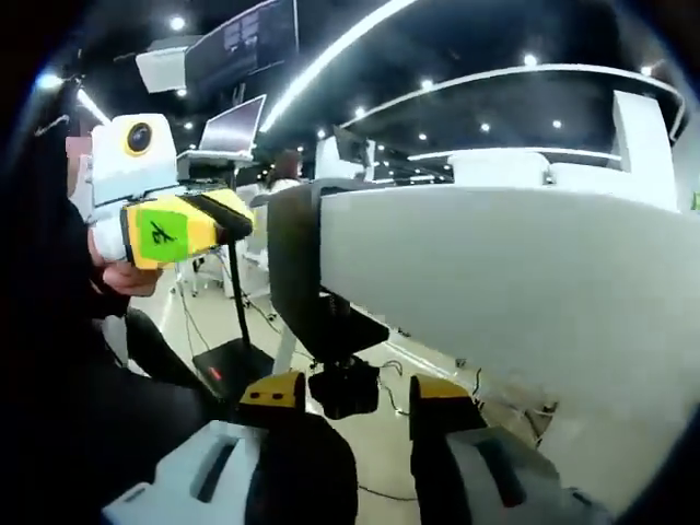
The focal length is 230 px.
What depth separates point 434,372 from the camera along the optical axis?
1.028 m

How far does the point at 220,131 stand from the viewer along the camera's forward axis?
0.656 m

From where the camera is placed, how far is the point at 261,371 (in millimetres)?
866

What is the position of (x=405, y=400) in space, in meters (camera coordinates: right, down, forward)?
(0.192, 0.585, 0.843)

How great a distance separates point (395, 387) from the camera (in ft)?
3.059

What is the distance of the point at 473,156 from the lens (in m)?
0.795

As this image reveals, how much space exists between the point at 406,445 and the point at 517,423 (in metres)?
0.480

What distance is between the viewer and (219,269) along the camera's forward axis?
2058mm

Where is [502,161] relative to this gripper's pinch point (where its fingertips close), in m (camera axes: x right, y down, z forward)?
(0.533, -0.445, 0.569)

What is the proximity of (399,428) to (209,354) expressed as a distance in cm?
93.9

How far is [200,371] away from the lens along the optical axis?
787 millimetres

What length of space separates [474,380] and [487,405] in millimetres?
186

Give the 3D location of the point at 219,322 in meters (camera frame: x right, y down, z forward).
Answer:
(-0.983, 0.412, 1.360)

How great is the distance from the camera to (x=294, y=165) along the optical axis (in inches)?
68.47

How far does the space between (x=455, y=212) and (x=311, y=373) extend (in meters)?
1.125

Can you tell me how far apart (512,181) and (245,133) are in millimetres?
969

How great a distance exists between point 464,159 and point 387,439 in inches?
44.94

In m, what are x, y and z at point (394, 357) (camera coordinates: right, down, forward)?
(0.186, 0.510, 1.172)

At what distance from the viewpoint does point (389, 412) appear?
2.569ft
